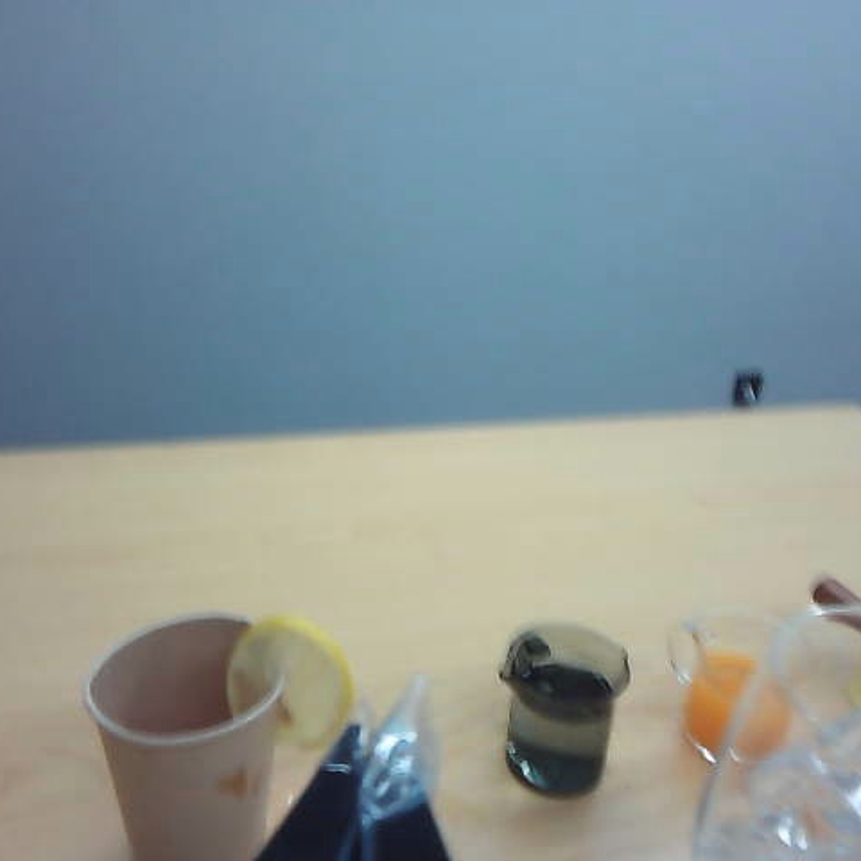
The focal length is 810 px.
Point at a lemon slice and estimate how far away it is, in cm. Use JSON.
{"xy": [287, 646], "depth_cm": 32.3}
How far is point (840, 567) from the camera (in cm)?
61.9
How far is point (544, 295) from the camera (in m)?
1.82
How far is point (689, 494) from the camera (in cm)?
71.8
